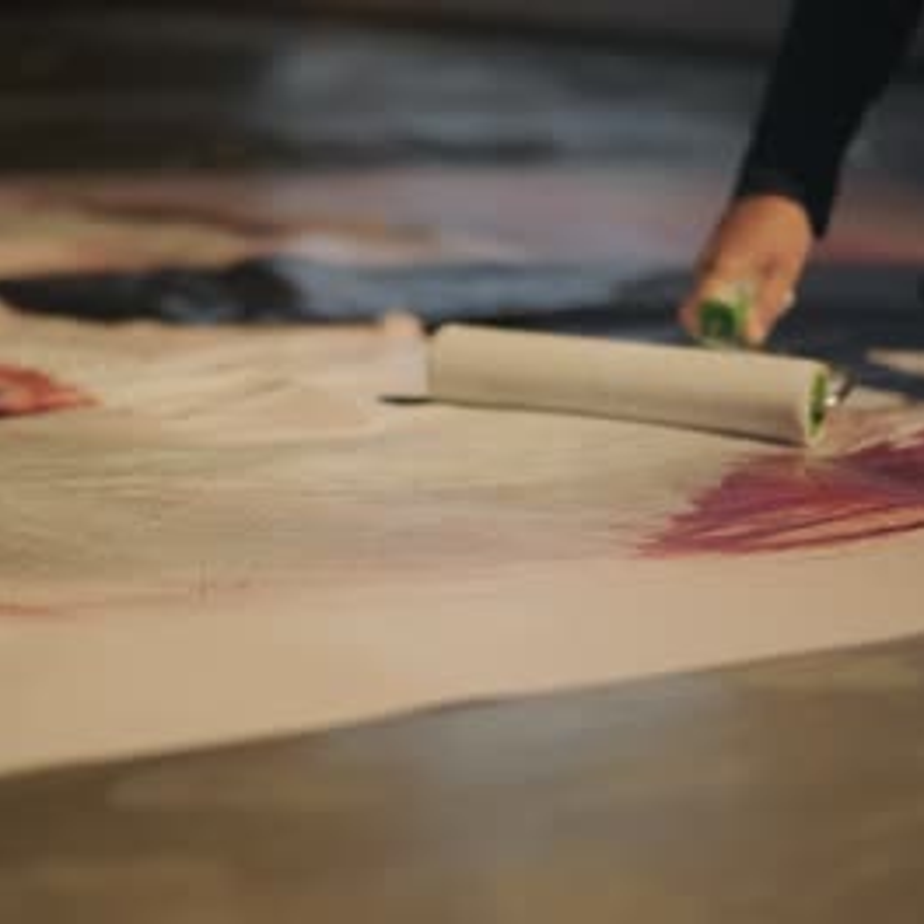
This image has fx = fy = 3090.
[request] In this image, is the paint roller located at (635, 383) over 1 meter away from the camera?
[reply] Yes
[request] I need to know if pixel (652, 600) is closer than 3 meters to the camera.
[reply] Yes
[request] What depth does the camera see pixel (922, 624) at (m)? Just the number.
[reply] 1.54
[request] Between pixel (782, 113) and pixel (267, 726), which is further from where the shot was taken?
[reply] pixel (782, 113)
